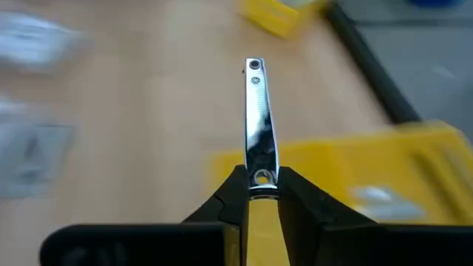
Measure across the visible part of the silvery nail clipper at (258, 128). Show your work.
Physical size ≈ 1.3 cm
Edges: (245, 128), (273, 128)
Apparent size = 273 - 245 = 28 px
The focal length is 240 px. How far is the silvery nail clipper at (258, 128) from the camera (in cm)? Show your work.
Distance = focal length · physical size / apparent size = 240 · 1.3 / 28 = 11.1 cm
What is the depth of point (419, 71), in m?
1.737
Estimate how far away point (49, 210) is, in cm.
21.7
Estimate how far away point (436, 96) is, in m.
1.615
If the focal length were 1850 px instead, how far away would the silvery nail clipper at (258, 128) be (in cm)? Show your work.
Distance = focal length · physical size / apparent size = 1850 · 1.3 / 28 = 85.9 cm
